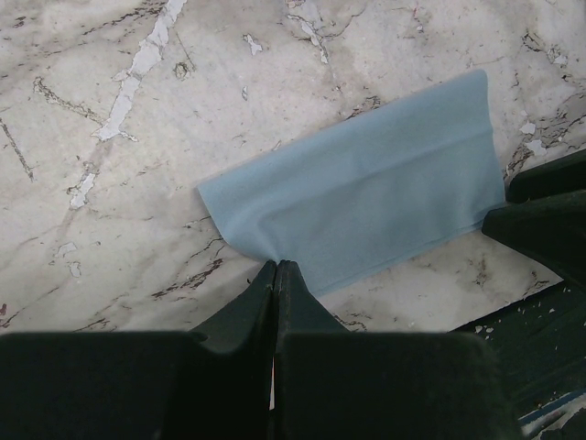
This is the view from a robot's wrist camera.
depth to the spot at x=391, y=190: 16 cm.
shallower of the spot at x=462, y=288 and the spot at x=94, y=347: The spot at x=94, y=347.
the spot at x=462, y=32 distance from lens: 16 cm.
the spot at x=527, y=192 depth (from camera): 17 cm.
nearer of the spot at x=386, y=374 and the spot at x=494, y=265: The spot at x=386, y=374.
